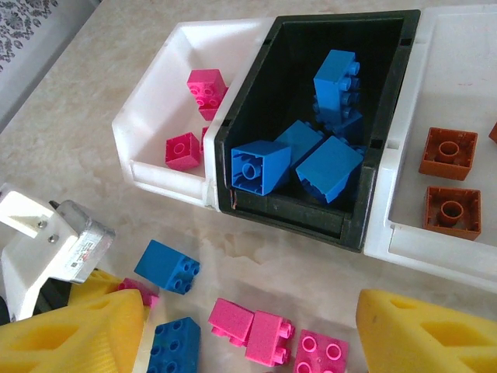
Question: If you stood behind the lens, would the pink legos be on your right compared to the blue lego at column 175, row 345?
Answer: yes

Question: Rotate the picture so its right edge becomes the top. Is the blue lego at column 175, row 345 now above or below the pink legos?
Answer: below

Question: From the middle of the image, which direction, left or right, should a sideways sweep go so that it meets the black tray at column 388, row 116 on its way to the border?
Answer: right

